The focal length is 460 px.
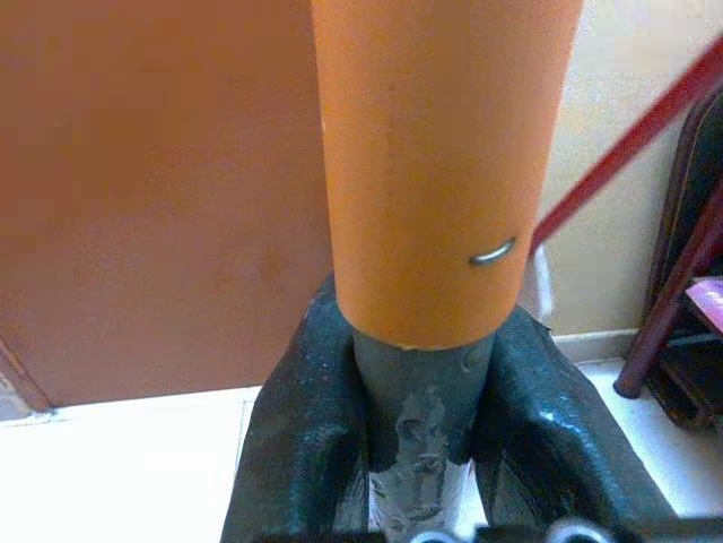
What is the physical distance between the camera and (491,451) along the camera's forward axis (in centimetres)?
6.8

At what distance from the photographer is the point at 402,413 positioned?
0.067 meters

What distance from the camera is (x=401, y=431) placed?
69mm

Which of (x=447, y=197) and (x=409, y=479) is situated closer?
(x=447, y=197)

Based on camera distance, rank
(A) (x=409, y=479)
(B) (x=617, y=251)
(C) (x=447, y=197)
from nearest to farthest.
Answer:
(C) (x=447, y=197)
(A) (x=409, y=479)
(B) (x=617, y=251)

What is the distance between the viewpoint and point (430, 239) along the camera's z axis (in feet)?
0.182

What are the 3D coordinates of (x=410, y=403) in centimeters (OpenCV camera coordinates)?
(0.6, 1.9, 6.5)

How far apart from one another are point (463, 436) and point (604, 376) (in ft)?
3.645

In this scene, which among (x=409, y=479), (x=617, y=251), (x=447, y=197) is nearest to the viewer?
(x=447, y=197)

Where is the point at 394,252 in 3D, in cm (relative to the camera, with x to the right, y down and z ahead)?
(0.4, -0.2, 5.6)

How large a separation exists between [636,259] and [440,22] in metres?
0.991

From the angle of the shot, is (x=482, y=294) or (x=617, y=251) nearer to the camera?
(x=482, y=294)

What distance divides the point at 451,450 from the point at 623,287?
100.3cm

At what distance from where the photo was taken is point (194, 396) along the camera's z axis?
0.938 m

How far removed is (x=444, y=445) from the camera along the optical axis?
71mm

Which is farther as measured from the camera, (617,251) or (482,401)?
(617,251)

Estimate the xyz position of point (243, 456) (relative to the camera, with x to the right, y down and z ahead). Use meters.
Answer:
(-0.016, 0.025, 0.061)

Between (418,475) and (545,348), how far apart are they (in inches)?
1.15

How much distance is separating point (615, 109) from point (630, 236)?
240 mm

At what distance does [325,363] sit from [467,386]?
20 millimetres

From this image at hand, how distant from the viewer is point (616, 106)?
2.533 ft

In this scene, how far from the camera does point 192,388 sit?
3.028 ft

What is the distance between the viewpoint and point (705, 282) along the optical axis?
0.779 meters
